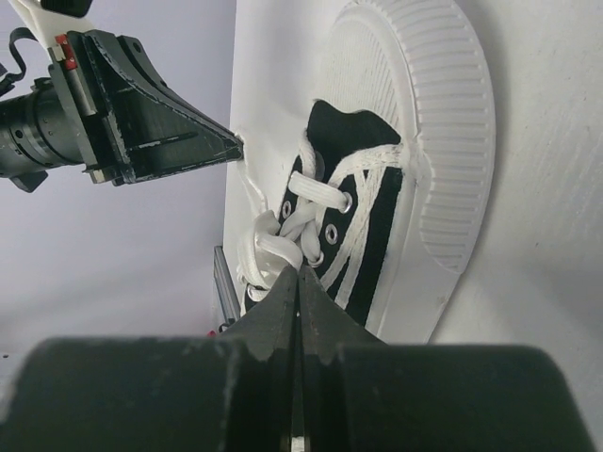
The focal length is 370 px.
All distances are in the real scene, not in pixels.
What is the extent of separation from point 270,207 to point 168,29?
0.380 m

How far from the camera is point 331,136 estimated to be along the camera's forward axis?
0.530ft

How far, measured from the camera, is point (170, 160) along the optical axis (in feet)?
0.871

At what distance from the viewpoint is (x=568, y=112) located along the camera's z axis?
104 mm

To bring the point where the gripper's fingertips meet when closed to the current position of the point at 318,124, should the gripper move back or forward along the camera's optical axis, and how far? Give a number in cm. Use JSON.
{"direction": "forward", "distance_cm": 2.3}

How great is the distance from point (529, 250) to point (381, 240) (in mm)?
48

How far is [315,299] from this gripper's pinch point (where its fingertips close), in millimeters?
47

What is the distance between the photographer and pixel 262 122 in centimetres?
41.7

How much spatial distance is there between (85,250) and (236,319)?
339mm

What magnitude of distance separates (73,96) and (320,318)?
236 mm

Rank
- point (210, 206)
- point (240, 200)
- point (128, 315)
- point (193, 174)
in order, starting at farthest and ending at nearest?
point (128, 315) > point (210, 206) > point (193, 174) > point (240, 200)

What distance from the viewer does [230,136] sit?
25.9 centimetres

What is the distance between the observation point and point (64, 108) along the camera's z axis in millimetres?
237

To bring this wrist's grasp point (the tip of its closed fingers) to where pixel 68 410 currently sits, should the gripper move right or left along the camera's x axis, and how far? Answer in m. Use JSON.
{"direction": "left", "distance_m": 0.018}

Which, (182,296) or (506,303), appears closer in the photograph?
(506,303)

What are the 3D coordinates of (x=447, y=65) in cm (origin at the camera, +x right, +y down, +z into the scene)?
(4.7, -5.4, 11.9)

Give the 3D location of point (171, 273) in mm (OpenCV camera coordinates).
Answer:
(-285, 92, 795)

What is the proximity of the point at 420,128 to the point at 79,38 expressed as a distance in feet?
0.749

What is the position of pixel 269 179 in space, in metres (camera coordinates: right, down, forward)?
(-0.035, -0.055, 0.395)

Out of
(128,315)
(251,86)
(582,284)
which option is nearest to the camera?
(582,284)

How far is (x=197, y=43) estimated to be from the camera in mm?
593

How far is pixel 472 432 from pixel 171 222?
0.762 meters

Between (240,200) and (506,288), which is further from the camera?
(240,200)

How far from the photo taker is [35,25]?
0.225 metres

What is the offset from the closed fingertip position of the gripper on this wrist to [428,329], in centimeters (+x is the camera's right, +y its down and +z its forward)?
(5.4, 2.3, 0.3)

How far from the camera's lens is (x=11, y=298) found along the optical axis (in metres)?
0.696

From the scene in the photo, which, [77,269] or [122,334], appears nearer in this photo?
[77,269]
